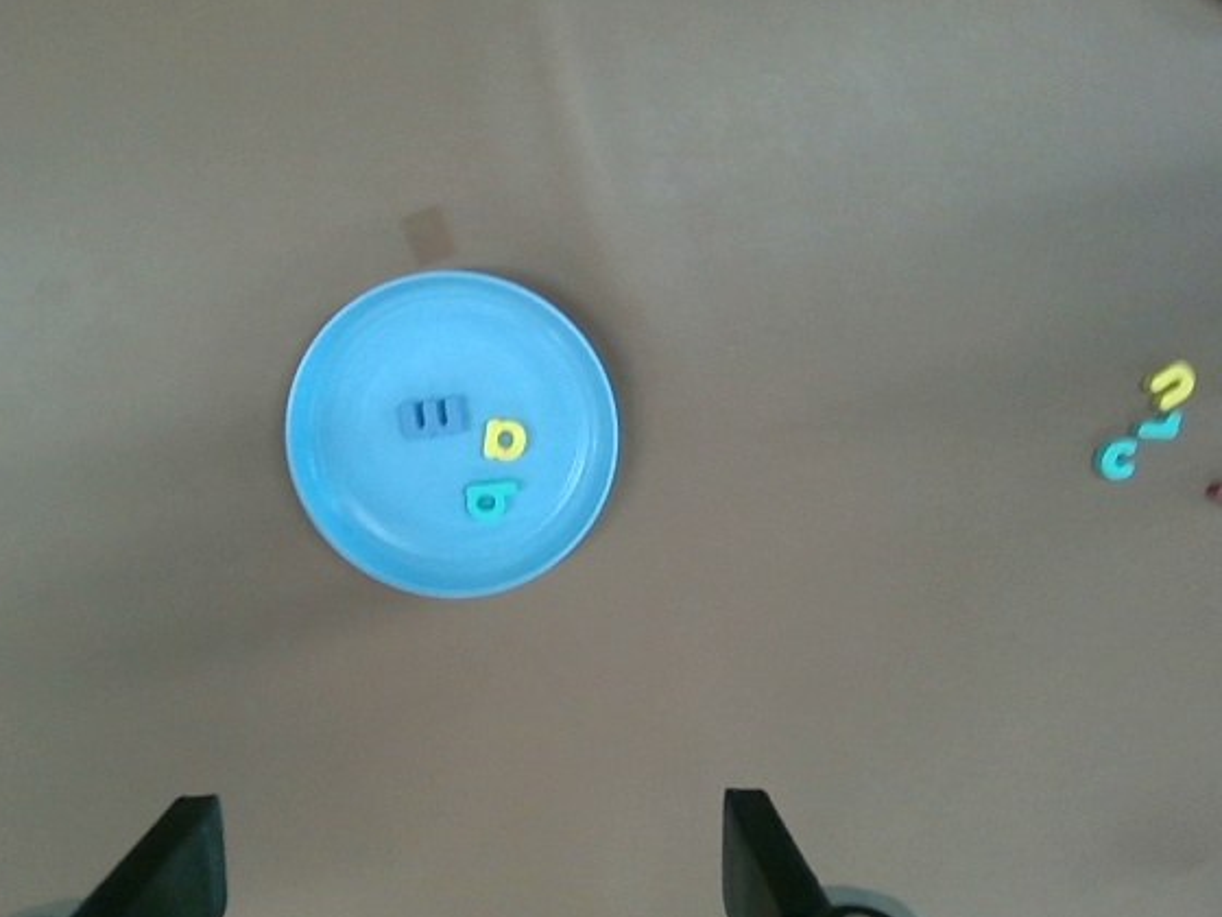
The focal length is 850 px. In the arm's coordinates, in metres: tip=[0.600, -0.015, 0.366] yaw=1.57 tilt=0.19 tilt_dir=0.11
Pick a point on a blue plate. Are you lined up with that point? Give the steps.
Blue plate: pixel (452, 433)
Spot straight below the gripper: (499, 423)
Error right in the image ≈ -0.029 m
Error up in the image ≈ -0.005 m
Image right, in the arm's axes = (cos(yaw), sin(yaw)) = (cos(1.57), sin(1.57)) = (0.001, 1.000)
Image up, in the arm's axes = (-sin(yaw), cos(yaw)) = (-1.000, 0.001)
Move = error right * image right + error up * image up = -0.029 * (0.001, 1.000) + (-0.005) * (-1.000, 0.001) = (0.005, -0.029) m
Goal = tip + move = (0.600, -0.015) + (0.005, -0.029) = (0.605, -0.044) m
Distance to move = sqrt(0.005^2 + (-0.029)^2) = 0.029 m
Lined up (within 0.02 m)? 0.029 >= 0.02, so no
